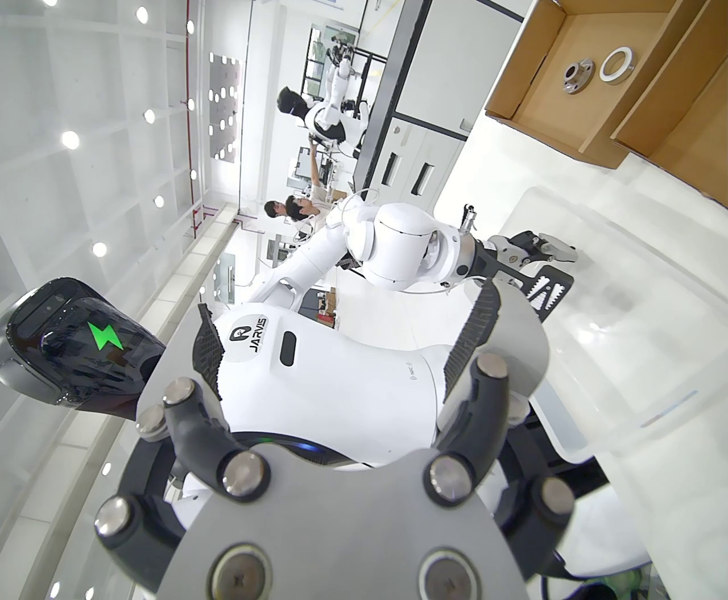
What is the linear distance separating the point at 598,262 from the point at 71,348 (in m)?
0.75

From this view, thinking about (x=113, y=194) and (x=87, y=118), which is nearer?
(x=87, y=118)

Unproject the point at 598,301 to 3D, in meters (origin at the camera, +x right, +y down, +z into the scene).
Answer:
(0.332, 0.019, 0.342)

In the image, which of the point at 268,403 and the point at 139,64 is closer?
the point at 268,403

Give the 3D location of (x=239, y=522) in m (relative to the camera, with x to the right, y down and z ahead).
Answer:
(-0.020, 0.044, 0.049)

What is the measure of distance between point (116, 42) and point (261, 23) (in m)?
2.27

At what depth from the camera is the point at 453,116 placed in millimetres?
913

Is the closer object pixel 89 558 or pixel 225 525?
pixel 225 525

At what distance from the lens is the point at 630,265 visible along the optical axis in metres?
0.31

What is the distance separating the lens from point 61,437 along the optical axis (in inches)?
126.75

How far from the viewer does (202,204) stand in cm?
569.4

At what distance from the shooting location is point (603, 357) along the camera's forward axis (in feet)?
1.05

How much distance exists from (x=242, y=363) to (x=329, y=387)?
13.2cm

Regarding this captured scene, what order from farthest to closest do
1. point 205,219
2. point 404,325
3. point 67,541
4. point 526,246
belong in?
point 205,219
point 67,541
point 404,325
point 526,246

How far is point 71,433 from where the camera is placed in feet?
10.71

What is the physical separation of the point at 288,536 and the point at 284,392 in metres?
0.36

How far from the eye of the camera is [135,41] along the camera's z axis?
3201 millimetres

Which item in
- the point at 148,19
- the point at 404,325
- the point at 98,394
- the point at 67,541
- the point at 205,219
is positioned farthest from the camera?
the point at 205,219

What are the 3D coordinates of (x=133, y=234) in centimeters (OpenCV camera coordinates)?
(-330.8, -81.1, 414.5)

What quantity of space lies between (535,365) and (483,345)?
0.051ft

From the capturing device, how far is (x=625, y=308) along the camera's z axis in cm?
30.7

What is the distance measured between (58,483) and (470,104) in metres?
5.30

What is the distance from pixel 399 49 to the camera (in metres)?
0.84
